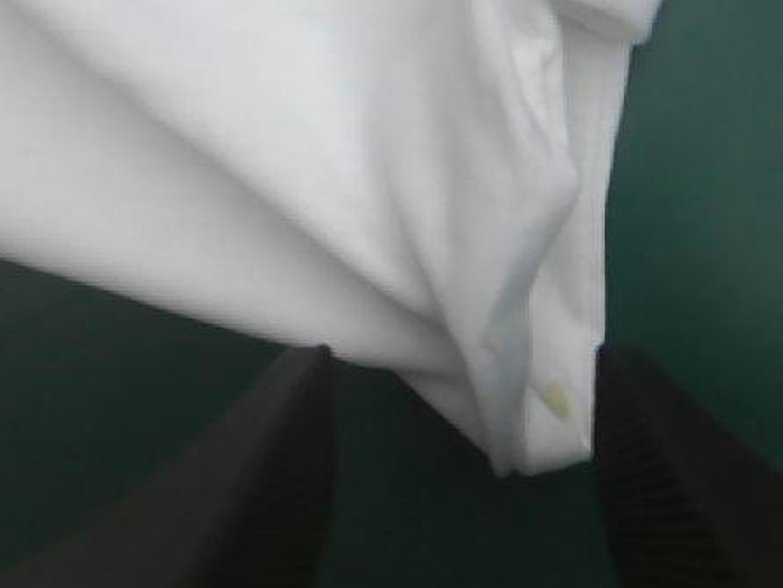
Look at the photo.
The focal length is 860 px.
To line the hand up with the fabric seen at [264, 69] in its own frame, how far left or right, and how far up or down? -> It's 1.4 in left and 1.4 in up in the gripper's frame.
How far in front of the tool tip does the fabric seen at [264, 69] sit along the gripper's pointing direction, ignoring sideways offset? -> Around 2.2 in to go.
